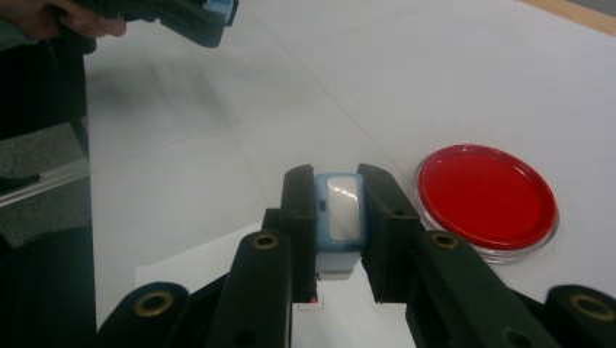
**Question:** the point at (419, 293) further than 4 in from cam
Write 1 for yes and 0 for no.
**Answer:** 0

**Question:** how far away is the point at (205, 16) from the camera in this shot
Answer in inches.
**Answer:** 7.9 in.

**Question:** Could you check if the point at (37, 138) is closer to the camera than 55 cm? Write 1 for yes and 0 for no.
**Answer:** 0

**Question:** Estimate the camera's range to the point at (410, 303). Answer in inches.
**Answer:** 3.0 in.

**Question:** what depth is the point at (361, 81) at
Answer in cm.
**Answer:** 28.8 cm.

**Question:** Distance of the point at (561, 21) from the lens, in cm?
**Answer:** 34.3 cm.

